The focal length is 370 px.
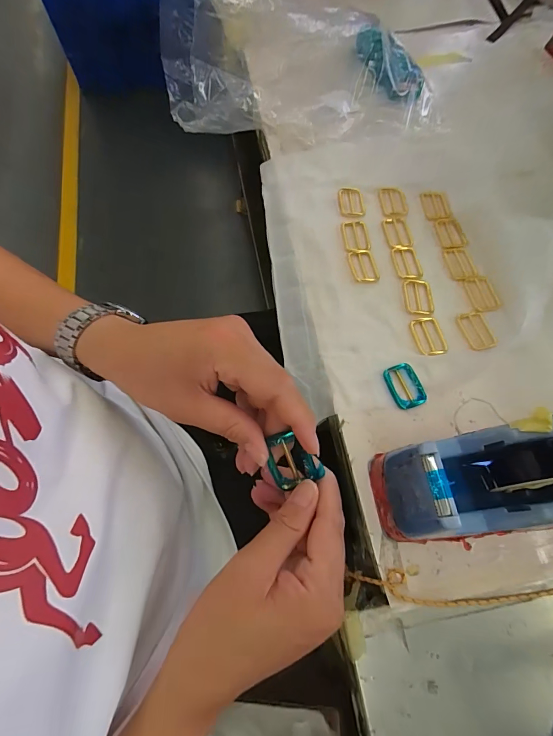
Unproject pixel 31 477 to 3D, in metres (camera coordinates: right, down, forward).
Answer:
(-0.138, 0.061, 0.206)

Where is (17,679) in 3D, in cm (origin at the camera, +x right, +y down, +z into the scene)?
(-11.2, 13.4, 15.8)

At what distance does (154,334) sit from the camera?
0.845 feet

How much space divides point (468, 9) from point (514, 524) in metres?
0.826

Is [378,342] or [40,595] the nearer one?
[40,595]

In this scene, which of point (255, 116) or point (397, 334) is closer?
point (397, 334)

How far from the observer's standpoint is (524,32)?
1.988ft

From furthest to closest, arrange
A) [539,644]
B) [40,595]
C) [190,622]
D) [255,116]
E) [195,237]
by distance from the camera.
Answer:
[195,237], [255,116], [539,644], [190,622], [40,595]

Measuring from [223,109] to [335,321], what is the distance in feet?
0.993

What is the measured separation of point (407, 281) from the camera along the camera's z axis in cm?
41.3

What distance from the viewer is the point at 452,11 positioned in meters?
0.626

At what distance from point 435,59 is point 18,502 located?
0.805 meters

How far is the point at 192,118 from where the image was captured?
19.93 inches

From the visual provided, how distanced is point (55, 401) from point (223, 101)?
0.393 meters

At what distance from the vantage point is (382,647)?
27.8 centimetres

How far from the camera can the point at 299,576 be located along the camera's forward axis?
0.715 ft

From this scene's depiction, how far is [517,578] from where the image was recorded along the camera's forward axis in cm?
29.6

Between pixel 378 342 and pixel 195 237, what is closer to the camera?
pixel 378 342

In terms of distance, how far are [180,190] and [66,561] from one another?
2321 millimetres

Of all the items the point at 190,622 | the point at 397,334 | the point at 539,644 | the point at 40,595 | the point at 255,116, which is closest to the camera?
the point at 40,595

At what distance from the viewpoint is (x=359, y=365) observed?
1.216 feet

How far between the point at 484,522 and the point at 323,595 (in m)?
0.141

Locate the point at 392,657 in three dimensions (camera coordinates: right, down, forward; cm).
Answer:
(8.7, 21.8, 27.6)
